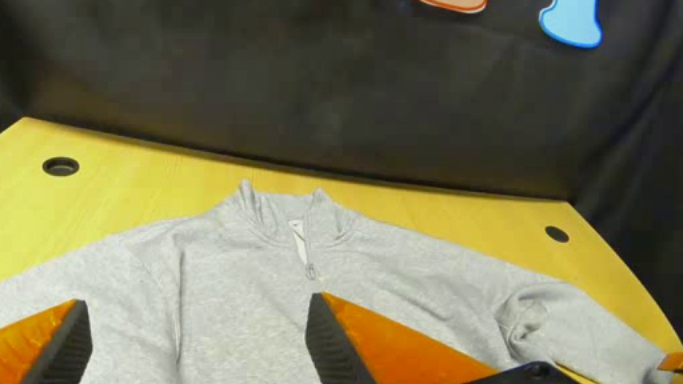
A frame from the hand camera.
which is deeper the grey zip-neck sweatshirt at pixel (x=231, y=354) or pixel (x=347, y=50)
pixel (x=347, y=50)
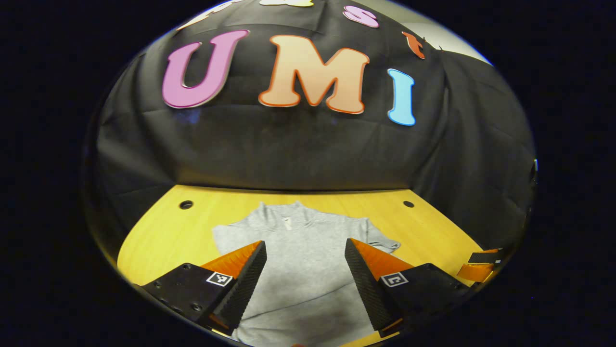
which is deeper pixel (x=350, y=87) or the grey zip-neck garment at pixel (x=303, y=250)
pixel (x=350, y=87)
